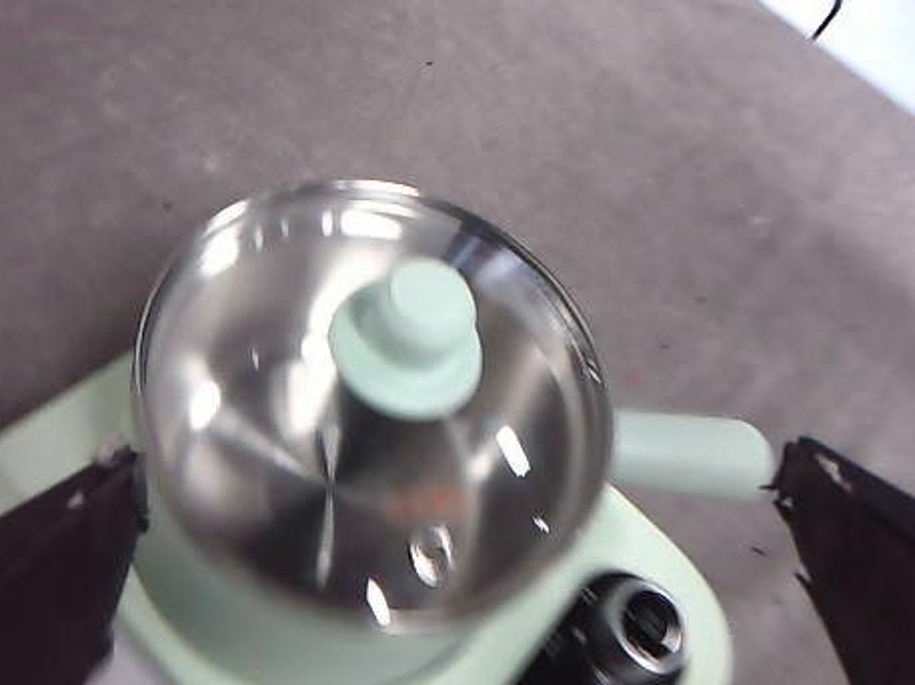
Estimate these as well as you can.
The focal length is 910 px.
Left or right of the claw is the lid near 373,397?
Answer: Left.
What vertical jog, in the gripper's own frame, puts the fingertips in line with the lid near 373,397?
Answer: Down by 0.064 meters.
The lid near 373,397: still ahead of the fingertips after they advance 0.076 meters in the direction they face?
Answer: Yes.
